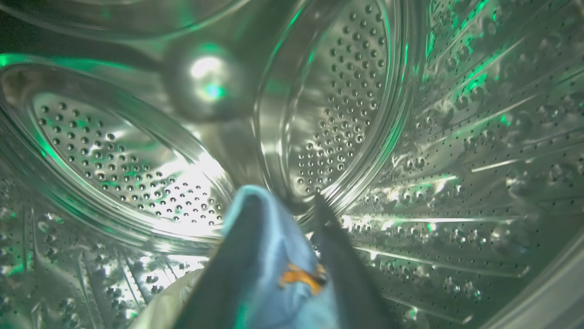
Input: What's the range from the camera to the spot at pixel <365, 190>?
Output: 289 millimetres
